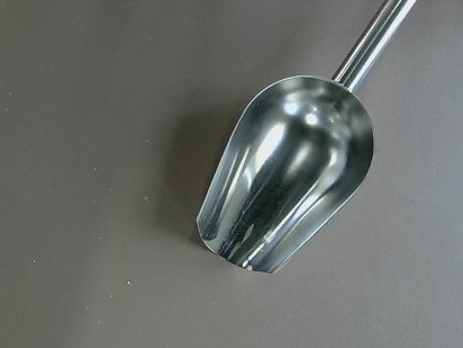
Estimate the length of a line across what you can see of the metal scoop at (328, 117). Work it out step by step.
Real size ≈ 8.0 cm
Opposite edges: (268, 87), (372, 139)
Size in pixels = √((372 − 268)² + (139 − 87)²) = 116 px
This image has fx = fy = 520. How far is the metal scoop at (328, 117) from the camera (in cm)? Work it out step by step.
Distance = focal length × real size ÷ size in pixels = 520 × 8.0 ÷ 116 = 35.9 cm
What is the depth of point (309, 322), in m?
0.392
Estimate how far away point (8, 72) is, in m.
0.381
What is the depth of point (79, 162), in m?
0.383
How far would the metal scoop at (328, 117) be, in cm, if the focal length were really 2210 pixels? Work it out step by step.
Distance = focal length × real size ÷ size in pixels = 2210 × 8.0 ÷ 116 = 152.4 cm
